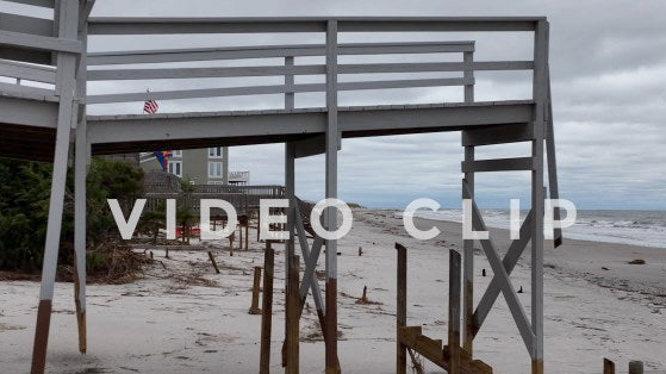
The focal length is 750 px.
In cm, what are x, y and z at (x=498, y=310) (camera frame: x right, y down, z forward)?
(355, 264, 1595)

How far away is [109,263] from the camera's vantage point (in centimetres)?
1740

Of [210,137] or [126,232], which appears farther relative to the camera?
[126,232]

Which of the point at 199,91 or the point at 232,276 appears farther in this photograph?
the point at 232,276

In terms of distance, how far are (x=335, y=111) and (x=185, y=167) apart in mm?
48927

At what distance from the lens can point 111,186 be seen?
19.1m

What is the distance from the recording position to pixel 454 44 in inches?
329

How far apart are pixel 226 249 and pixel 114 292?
1029 centimetres

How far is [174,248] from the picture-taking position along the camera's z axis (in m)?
24.3

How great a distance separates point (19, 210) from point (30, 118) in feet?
39.6

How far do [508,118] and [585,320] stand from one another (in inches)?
325

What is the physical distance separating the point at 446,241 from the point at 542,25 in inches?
1201

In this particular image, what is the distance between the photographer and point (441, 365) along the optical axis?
827cm

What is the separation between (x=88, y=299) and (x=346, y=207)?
8046mm

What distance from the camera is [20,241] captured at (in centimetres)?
1715

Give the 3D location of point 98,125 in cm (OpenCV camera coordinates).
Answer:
(-235, -61, 761)

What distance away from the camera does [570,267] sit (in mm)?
27350

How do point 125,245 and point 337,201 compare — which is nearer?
point 337,201

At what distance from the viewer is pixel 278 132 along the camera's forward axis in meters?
7.96

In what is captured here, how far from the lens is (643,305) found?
18.1 m

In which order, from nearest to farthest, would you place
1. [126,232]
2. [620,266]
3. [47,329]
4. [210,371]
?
[47,329] → [210,371] → [126,232] → [620,266]

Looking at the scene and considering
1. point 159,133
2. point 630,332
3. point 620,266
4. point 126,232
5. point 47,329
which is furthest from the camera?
point 620,266

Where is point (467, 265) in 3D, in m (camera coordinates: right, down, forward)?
(1.69, 0.98, 9.39)
